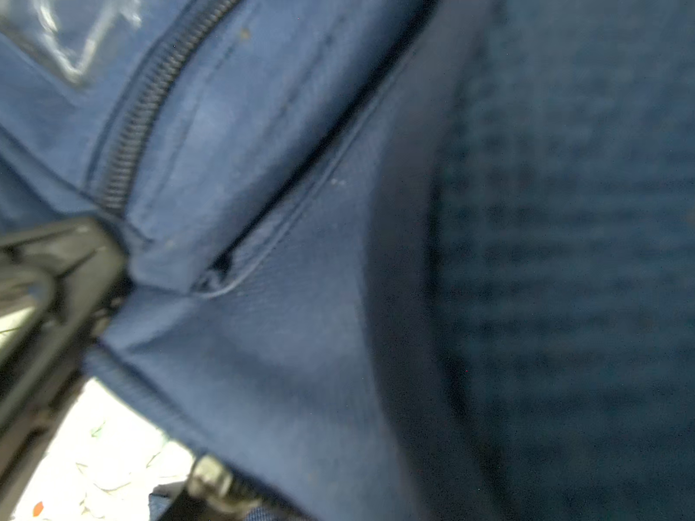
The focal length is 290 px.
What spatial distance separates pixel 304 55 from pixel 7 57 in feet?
0.313

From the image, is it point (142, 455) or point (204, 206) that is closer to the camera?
point (204, 206)

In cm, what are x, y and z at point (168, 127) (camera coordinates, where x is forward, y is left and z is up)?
(6.0, 4.0, 2.8)

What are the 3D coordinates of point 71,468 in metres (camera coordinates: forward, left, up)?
(0.178, 0.186, -0.132)

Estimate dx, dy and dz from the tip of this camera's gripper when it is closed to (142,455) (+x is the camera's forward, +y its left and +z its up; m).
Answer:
(0.081, 0.119, -0.069)

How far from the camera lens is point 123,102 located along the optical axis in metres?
0.061

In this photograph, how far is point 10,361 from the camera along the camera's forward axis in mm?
44

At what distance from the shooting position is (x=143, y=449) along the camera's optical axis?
0.577 feet

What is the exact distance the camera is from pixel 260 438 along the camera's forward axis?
0.062 meters

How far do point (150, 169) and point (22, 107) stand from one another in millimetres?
51

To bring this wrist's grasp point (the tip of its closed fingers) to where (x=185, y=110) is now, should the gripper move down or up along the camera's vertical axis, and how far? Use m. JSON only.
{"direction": "up", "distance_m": 0.079}

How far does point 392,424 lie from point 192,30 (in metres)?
0.093

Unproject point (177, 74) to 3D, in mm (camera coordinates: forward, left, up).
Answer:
(61, 38, 39)

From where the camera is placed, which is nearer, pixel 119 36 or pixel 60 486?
pixel 119 36

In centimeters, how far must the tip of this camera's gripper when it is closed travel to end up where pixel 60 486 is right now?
21.9

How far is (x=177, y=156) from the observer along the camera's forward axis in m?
0.059

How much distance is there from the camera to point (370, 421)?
65 mm

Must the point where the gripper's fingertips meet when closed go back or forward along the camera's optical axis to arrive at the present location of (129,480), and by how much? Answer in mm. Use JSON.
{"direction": "forward", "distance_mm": 79}

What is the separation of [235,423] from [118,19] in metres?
0.100

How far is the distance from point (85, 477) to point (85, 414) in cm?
3.7

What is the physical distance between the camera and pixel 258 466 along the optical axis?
60 mm

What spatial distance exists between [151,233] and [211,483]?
50mm

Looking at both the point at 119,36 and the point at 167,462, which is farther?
the point at 167,462

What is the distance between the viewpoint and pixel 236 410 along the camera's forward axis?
64 mm

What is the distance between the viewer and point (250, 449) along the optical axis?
0.200 ft
